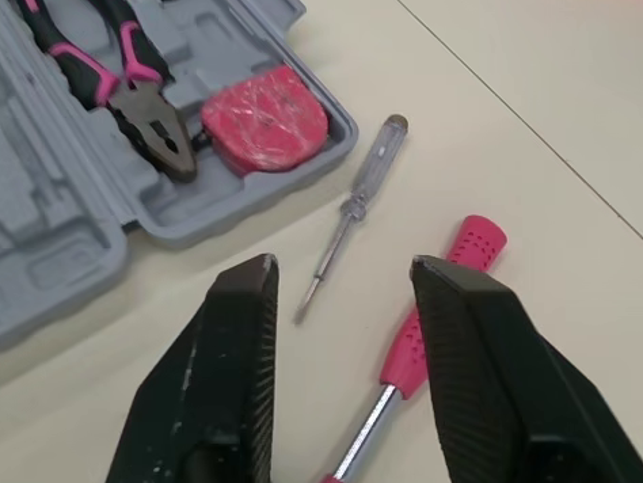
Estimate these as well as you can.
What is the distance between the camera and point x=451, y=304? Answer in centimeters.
It's roughly 8 centimeters from the lens.
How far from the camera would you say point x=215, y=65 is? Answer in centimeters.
Point x=215, y=65 sits about 27 centimeters away.
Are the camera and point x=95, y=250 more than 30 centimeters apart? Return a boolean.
False
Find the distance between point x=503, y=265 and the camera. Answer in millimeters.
Estimated at 273 millimeters.
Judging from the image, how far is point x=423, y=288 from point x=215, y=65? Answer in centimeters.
About 22 centimeters apart.
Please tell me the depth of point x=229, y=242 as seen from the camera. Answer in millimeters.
It's about 245 millimeters away.
